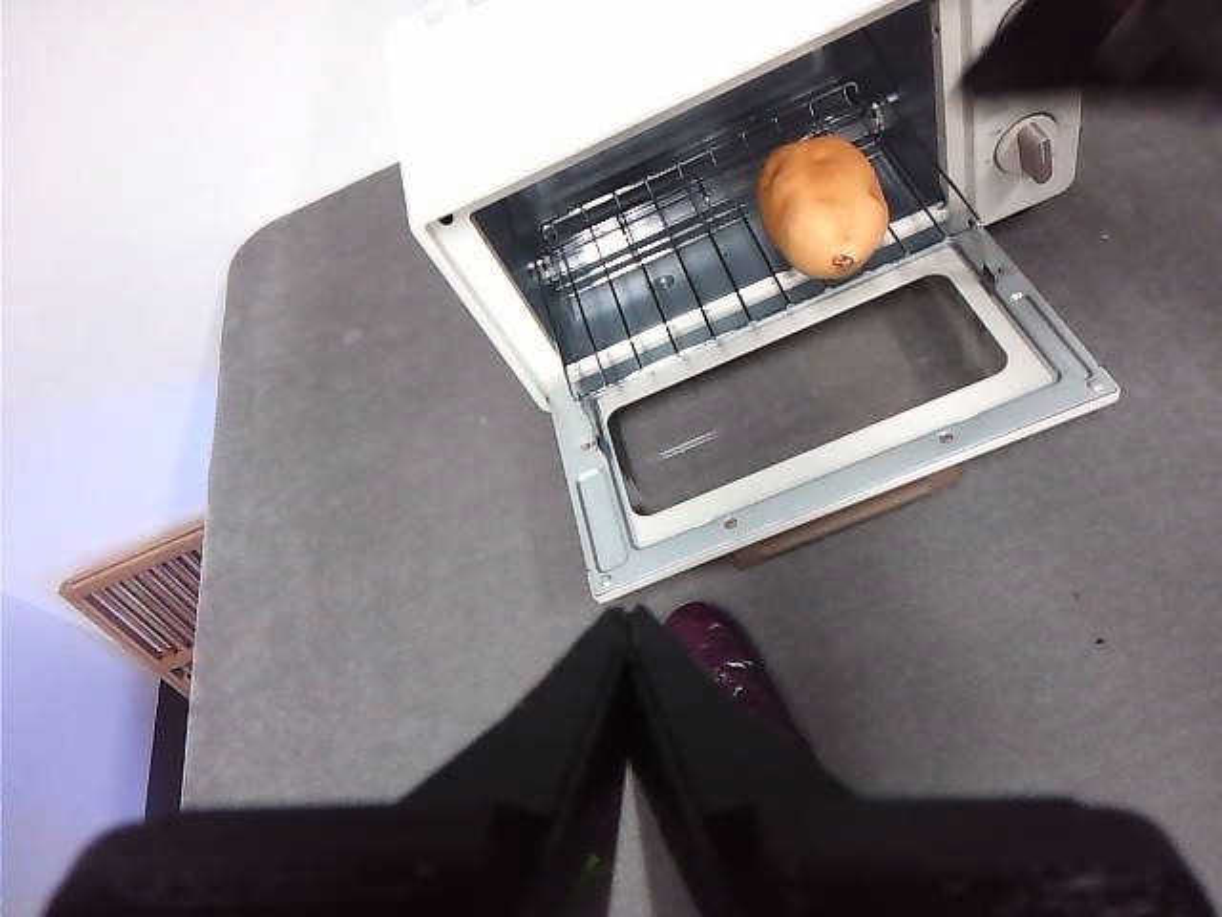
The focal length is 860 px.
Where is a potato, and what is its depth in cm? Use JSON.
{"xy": [821, 203], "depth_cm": 48.1}
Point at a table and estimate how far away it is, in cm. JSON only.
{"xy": [365, 497], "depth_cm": 64.1}
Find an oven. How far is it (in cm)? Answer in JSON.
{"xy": [575, 58], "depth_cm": 46.7}
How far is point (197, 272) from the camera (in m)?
0.91
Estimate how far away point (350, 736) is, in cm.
54.0
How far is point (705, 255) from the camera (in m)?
0.59
